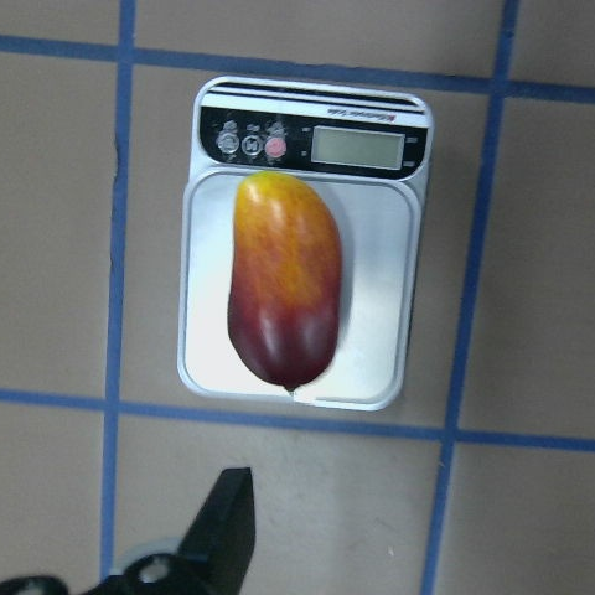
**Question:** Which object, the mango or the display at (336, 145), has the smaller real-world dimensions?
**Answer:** The display.

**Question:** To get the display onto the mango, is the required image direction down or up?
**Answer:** Down.

